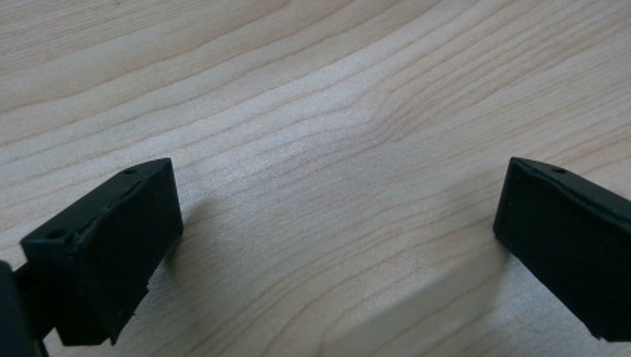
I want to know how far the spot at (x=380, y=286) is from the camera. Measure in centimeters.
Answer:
9.0 cm.
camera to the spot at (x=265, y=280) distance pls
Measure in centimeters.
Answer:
9.1 cm.
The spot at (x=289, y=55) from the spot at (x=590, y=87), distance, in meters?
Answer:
0.111 m.
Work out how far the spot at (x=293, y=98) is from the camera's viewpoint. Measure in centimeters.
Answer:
11.4 cm.
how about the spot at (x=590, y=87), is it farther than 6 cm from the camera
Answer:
Yes.
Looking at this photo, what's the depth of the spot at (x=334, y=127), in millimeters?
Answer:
110 mm.
